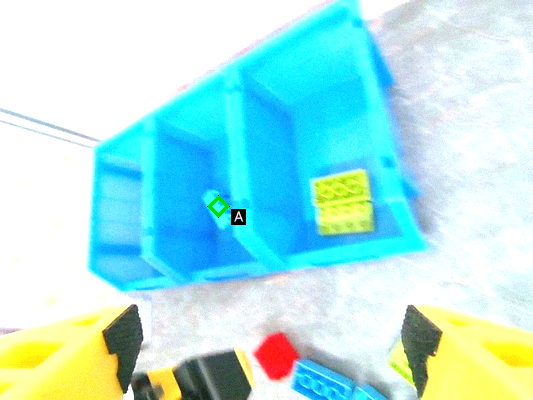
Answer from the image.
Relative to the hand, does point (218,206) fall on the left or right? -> Left
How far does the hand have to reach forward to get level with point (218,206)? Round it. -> 33 cm
